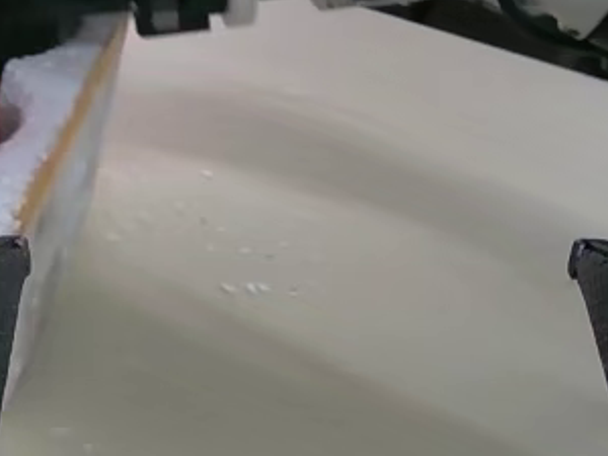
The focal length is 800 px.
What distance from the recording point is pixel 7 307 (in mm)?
92

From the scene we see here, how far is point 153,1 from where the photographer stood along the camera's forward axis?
270 millimetres

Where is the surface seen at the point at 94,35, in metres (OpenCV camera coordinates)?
(-0.076, -0.070, 0.284)

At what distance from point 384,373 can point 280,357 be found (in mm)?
43

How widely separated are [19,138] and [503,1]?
0.573 ft

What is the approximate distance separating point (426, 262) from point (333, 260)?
0.05m

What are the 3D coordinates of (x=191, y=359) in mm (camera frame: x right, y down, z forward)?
(-44, 51, 312)

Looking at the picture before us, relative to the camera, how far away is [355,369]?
1.083 feet

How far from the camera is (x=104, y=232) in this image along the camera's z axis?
1.181 feet

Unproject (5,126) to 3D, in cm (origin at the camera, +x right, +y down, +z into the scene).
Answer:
(-9.6, -3.2, 24.8)

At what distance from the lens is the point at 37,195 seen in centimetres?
22.2

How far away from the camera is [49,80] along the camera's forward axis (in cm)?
25.8

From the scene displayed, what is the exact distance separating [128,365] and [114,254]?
0.213 ft

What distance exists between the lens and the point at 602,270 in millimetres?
99

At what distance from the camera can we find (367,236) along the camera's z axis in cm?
40.7

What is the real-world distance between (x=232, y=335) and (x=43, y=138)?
0.13m

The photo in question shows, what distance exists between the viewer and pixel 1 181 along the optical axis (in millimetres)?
212
